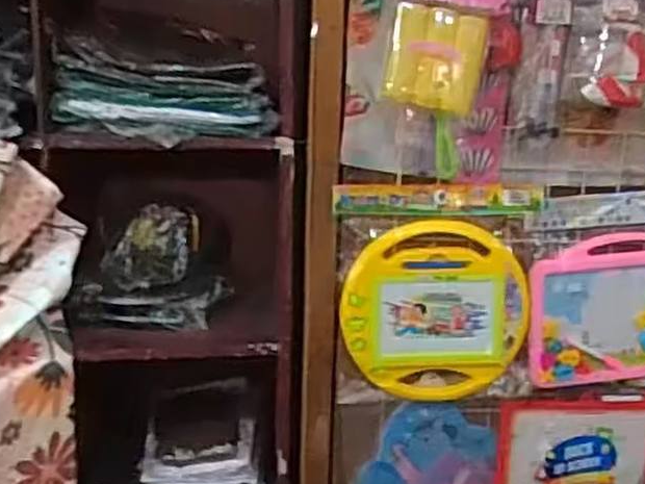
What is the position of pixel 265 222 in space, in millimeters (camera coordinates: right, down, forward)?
(-102, -36, 1521)

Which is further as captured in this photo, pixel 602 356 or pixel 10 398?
pixel 602 356

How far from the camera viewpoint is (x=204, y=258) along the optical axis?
1.51 m

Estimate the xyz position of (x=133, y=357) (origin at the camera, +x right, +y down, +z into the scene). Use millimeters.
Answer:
(-292, 180, 1313)

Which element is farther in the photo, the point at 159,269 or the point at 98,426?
the point at 98,426

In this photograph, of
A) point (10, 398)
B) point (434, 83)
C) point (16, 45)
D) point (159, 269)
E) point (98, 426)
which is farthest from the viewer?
point (98, 426)

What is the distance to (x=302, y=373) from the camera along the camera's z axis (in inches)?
51.50

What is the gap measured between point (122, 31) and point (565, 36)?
71.3cm

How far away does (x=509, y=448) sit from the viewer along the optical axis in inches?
52.08

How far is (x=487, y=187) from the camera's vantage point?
1213 mm

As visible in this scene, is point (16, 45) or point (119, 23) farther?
point (119, 23)

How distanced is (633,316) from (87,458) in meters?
0.96

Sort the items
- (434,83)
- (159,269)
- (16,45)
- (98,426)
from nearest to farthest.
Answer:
(434,83), (16,45), (159,269), (98,426)

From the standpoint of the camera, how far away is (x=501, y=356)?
49.33 inches

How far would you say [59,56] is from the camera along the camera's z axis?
3.892 ft

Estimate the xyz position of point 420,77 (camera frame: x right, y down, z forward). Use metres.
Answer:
(0.131, -0.218, 1.086)

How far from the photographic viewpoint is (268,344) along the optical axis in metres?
1.30

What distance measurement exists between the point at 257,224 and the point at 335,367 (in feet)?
1.15

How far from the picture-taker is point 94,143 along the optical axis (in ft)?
3.95

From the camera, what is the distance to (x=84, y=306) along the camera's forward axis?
133.3 cm

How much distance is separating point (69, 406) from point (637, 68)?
1011mm

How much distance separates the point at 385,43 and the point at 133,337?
0.60 m

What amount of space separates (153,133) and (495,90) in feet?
1.63
